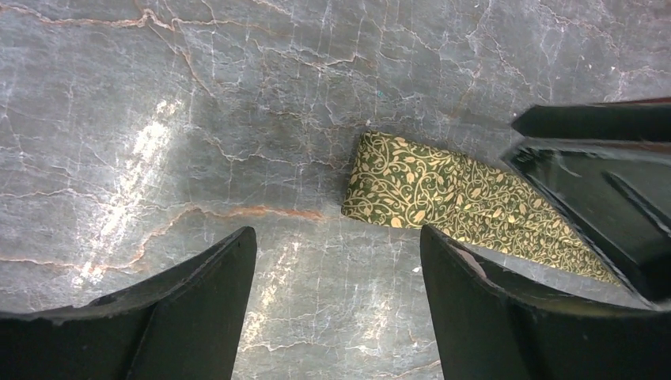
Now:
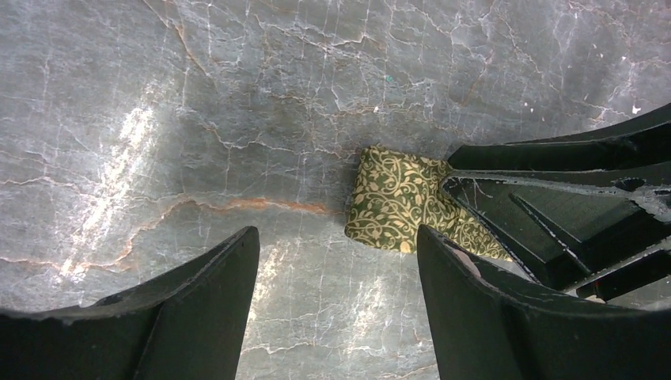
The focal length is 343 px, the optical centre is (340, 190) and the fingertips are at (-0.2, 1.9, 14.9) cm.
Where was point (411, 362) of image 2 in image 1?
[407, 362]
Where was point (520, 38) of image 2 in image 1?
[507, 52]
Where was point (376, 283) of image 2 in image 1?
[370, 285]
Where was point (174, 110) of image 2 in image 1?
[181, 127]
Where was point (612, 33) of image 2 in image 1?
[600, 45]
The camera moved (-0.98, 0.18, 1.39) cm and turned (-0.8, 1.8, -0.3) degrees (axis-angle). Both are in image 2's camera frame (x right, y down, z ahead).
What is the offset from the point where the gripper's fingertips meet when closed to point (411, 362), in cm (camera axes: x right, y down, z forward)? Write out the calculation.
Match in image 1: (407, 362)
Lens distortion: small, but the shift is too small to rely on once the turn is undone
Estimated depth ≈ 23.9 cm
Right of the camera = (x - centre x) * depth / focal length = (411 - 340) * 23.9 / 343 = 4.9 cm
Down from the camera = (y - centre y) * depth / focal length = (362 - 190) * 23.9 / 343 = 12.0 cm
Offset = (right, down, depth) - fingertips = (4.9, 12.0, 23.9) - (-0.2, 1.9, 14.9) = (5.1, 10.1, 9.0) cm
Between the fingers? no
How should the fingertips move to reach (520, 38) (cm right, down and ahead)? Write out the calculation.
Match in image 1: (507, 52)
Lens distortion: small
Corrected for the turn = (507, 52) rotated by (0.8, -1.8, 0.3) degrees = (495, 49)
Shift in x = 495 - 520 = -25 px
Pixels from centre = 495 - 340 = 155 px
Depth = (focal length * move right - pixels from centre * move ahead) / shift = (343 * (-0.98) - 155 * 1.39) / (-25) = (-336.14 - 215.45) / (-25) = -551.59 / (-25) = 22.1 cm
Right of the camera ≈ 11.7 cm
Down from the camera ≈ -9.9 cm
Offset = (right, down, depth) - fingertips = (11.7, -9.9, 22.1) - (-0.2, 1.9, 14.9) = (11.9, -11.8, 7.2) cm
Between the fingers? no
